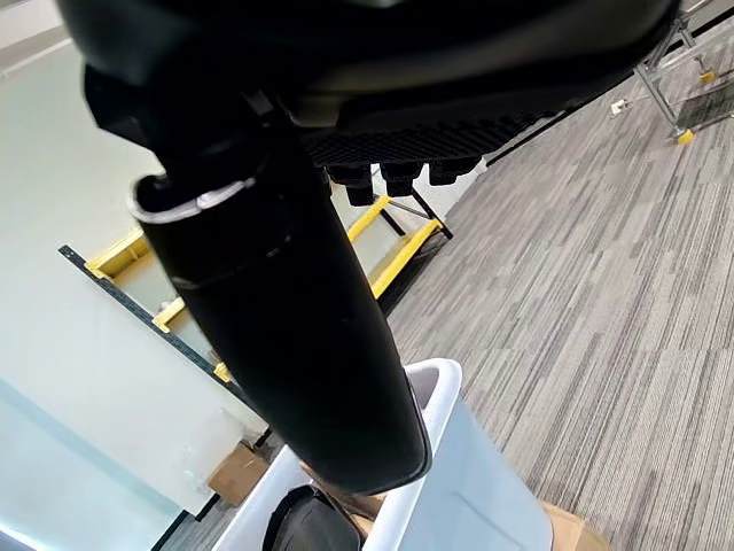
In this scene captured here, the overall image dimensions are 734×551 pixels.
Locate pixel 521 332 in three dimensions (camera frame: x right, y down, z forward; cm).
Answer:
(53.0, 16.1, 117.3)

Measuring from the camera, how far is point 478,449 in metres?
0.43

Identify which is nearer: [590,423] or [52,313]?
[590,423]

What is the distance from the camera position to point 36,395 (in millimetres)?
1666

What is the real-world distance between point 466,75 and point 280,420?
0.215ft

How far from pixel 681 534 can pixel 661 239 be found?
846 mm

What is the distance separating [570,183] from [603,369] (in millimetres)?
1298

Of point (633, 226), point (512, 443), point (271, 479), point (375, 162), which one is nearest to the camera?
point (375, 162)

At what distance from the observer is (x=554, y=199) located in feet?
5.88

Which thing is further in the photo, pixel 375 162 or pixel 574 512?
pixel 574 512

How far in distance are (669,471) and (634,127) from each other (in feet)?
6.03

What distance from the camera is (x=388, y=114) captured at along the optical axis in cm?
5.3

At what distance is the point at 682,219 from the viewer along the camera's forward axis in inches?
41.20

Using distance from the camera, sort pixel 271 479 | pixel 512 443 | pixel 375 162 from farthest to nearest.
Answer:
pixel 512 443 > pixel 271 479 > pixel 375 162

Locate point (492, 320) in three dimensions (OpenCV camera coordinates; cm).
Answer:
(49.2, 13.9, 133.6)

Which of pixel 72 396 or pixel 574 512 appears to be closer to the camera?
pixel 574 512

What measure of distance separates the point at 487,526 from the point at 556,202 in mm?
1714

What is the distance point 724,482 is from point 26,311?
8.247ft

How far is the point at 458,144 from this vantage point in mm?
66

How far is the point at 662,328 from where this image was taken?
0.82 metres

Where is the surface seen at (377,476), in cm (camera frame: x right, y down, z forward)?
(0.3, 4.2, 7.5)

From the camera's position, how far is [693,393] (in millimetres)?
667

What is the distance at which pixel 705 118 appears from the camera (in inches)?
53.76
